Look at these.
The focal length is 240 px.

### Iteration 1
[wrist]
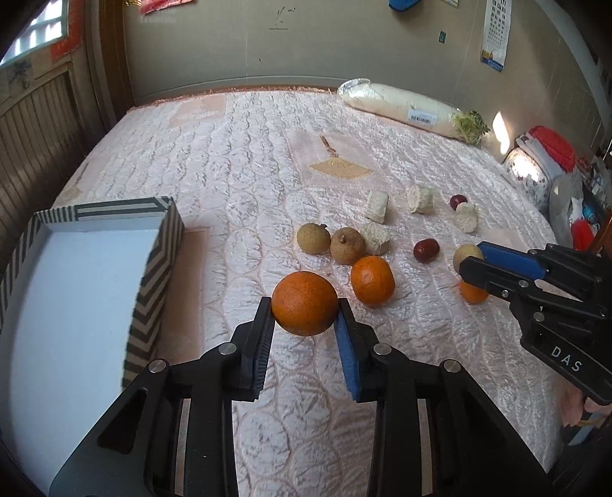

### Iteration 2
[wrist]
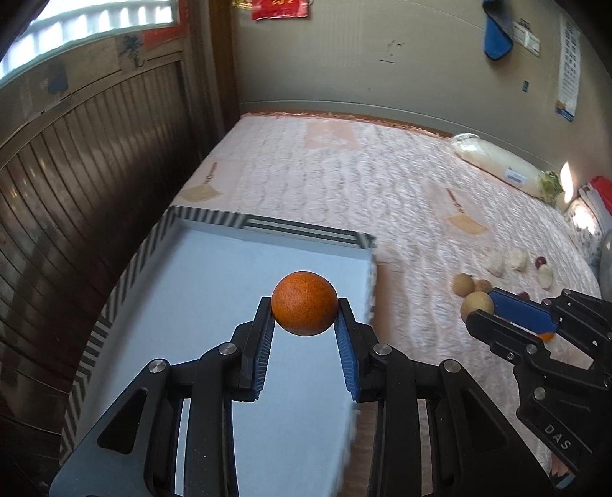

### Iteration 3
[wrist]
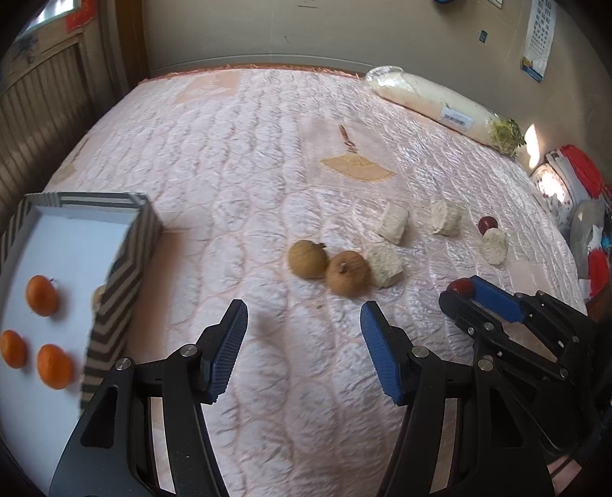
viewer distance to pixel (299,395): 11cm
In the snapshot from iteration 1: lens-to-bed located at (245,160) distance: 26cm
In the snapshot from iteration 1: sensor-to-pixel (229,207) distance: 21cm
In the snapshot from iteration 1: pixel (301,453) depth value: 10cm
